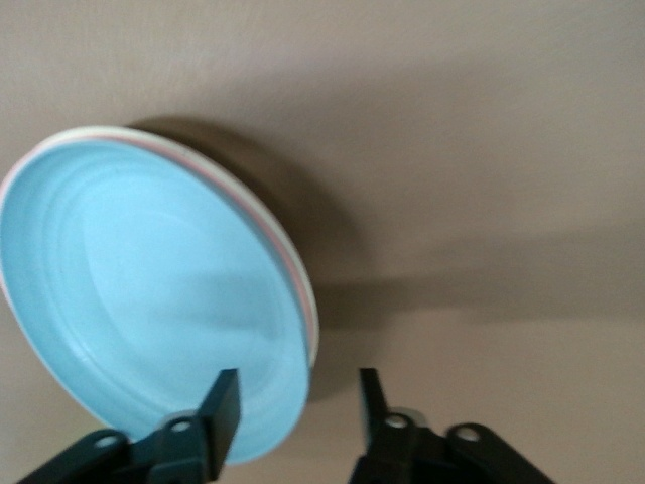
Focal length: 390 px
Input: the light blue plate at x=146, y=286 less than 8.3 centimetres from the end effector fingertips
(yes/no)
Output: no
